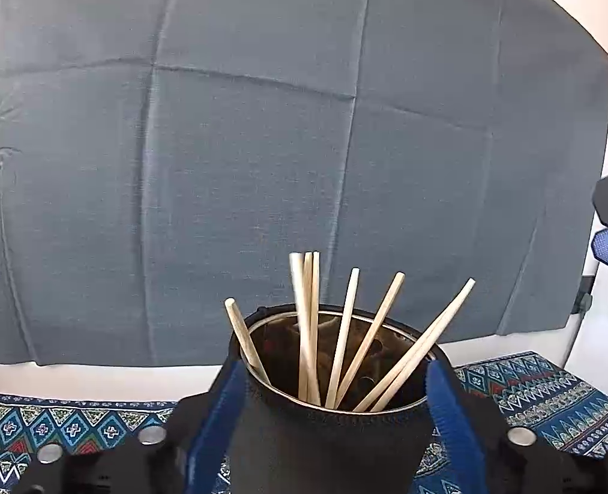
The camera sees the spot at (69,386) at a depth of 325 millimetres.
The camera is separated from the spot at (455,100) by 412 millimetres.
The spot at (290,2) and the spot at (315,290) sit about 300 millimetres from each other.
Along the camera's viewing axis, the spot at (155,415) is 307 millimetres out.
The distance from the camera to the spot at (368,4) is 345 millimetres.
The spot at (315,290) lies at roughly 201 millimetres from the camera.
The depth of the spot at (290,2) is 320 millimetres.
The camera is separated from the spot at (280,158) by 362 millimetres.
